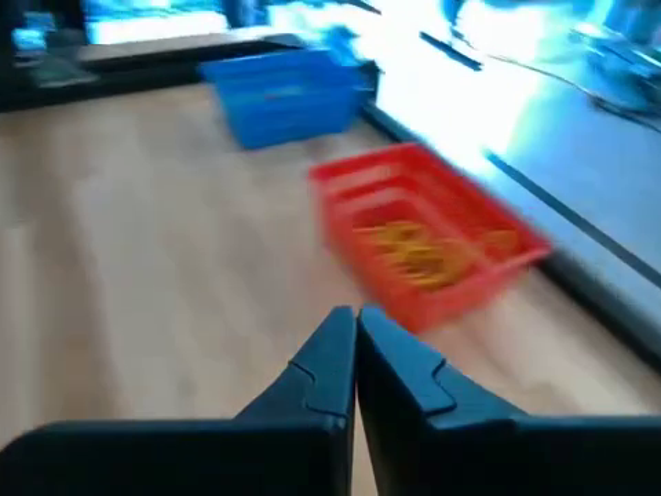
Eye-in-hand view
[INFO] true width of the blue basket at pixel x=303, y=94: 14.4 cm
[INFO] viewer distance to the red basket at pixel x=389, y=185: 39.7 cm
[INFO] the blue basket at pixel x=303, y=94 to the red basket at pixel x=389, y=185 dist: 13.6 cm
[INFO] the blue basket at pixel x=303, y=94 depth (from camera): 45.0 cm
